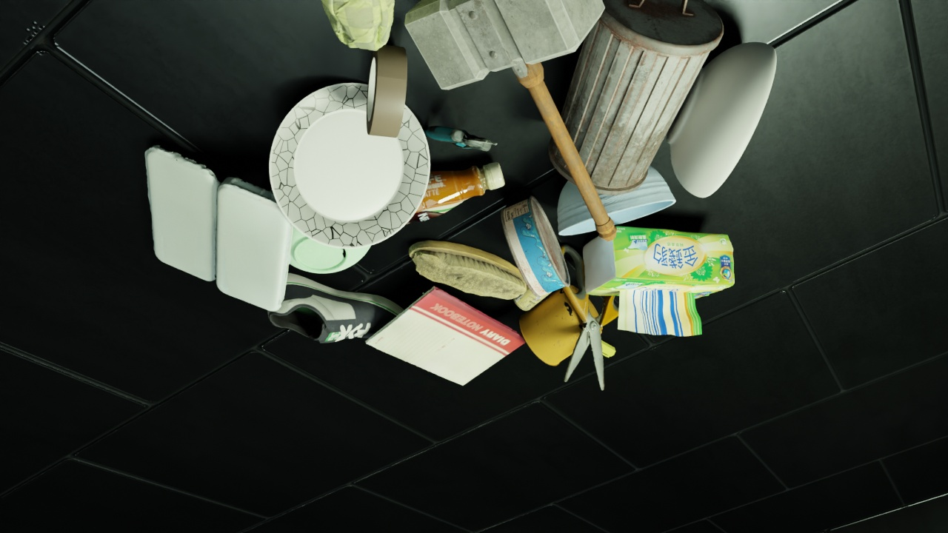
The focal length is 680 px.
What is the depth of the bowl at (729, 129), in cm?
76.2
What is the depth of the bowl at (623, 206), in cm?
86.7
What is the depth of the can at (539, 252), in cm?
90.5
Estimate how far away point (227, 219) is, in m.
0.82
